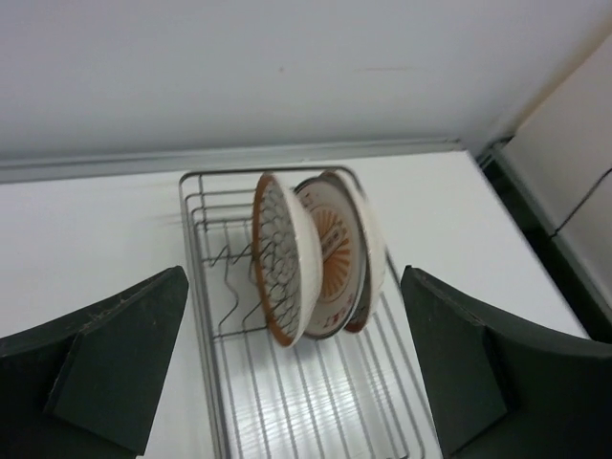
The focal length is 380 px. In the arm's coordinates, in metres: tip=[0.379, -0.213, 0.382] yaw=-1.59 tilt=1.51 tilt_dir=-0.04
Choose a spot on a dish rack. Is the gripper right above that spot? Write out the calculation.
Dish rack: at (340, 396)
Where the gripper would land: (210, 427)
Offset right in the image ≈ 0.160 m
Offset up in the image ≈ 0.041 m
Image right, in the arm's axes = (cos(yaw), sin(yaw)) = (cos(-1.59), sin(-1.59)) = (-0.019, -1.000)
Image up, in the arm's axes = (-sin(yaw), cos(yaw)) = (1.000, -0.019)
Move = offset right × image right + offset up × image up = 0.160 × (-0.019, -1.000) + 0.041 × (1.000, -0.019) = (0.038, -0.161) m
Target = tip + move = (0.379, -0.213) + (0.038, -0.161) = (0.417, -0.374) m
Distance to move = √(0.038² + (-0.161)²) = 0.165 m
Lined up (within 0.02 m)? 0.165 ≥ 0.02, so no
